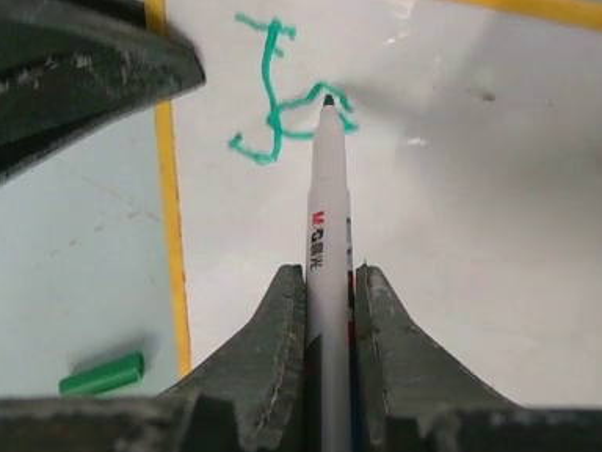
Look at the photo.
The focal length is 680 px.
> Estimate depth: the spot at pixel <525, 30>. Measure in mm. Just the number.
158
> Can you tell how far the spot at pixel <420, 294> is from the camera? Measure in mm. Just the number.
223
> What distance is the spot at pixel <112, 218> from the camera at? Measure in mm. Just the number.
349
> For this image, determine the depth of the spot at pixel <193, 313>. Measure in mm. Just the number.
267
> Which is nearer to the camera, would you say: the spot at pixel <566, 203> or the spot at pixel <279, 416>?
spot at pixel <279, 416>
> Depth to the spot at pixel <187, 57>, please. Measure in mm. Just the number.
189
